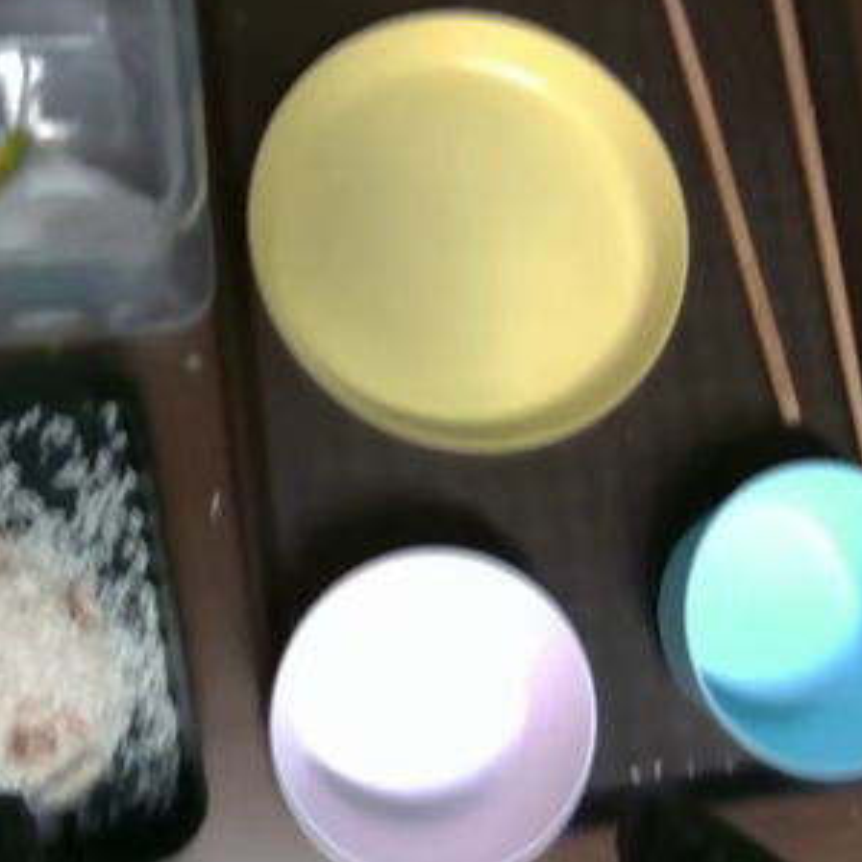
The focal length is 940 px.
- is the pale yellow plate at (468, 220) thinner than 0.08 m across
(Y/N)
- N
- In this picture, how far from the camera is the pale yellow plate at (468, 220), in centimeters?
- 40.0 cm or so.
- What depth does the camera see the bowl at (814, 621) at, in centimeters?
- It's roughly 40.3 cm from the lens.
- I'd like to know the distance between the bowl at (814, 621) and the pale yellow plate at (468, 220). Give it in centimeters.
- That's roughly 22.8 cm.
